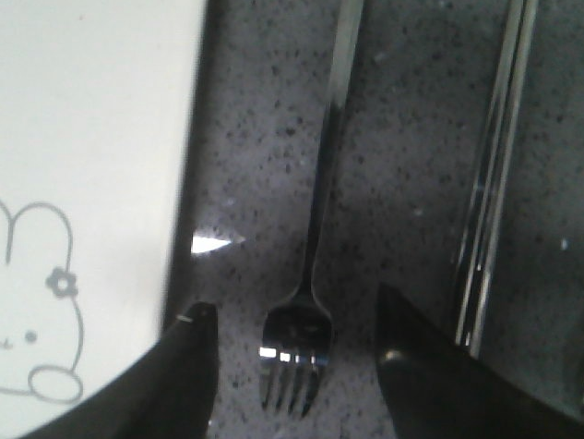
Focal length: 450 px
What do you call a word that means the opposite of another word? An antonym
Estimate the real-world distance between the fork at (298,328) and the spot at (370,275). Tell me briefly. It's about 32 mm.
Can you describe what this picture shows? A gripper's dark fingers are near a metal fork on a dark speckled surface, with thin metal rods to the right and a white item with a cartoon bunny drawing to the left.
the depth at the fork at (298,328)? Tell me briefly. Roughly 165 mm from the viewpoint.
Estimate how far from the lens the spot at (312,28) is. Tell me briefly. About 158 mm from the camera.
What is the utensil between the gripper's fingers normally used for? Eating food
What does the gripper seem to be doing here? It seems to be reaching to pick up a fork.
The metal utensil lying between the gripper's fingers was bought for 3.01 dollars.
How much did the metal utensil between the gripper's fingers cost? 3.01 dollars
